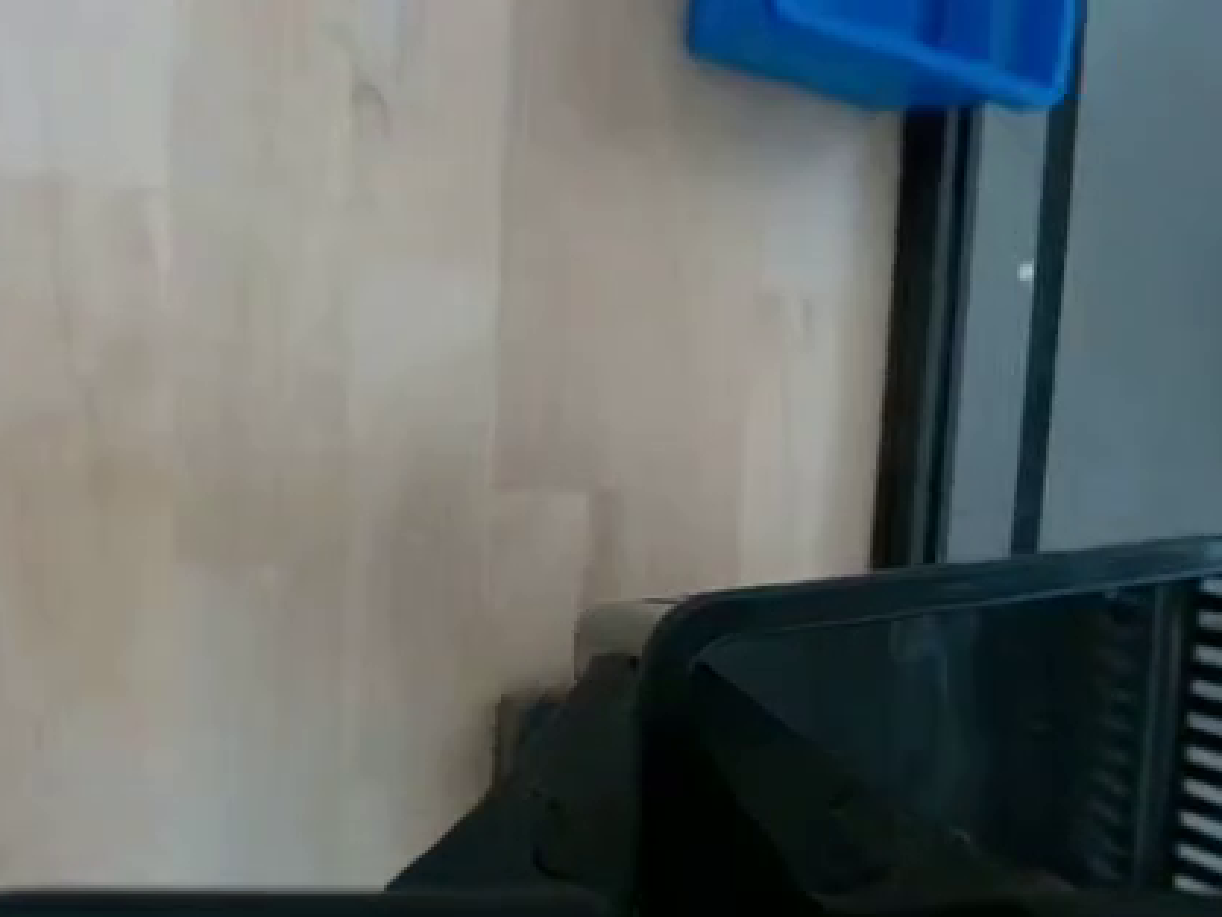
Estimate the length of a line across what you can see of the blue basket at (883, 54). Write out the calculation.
True span ≈ 11.3 cm
Opposite edges: (698, 54), (1071, 54)
Span in the image = 1071 − 698 = 373 px
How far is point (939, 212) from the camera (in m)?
0.337
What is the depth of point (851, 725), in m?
0.158
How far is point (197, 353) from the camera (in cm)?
25.4
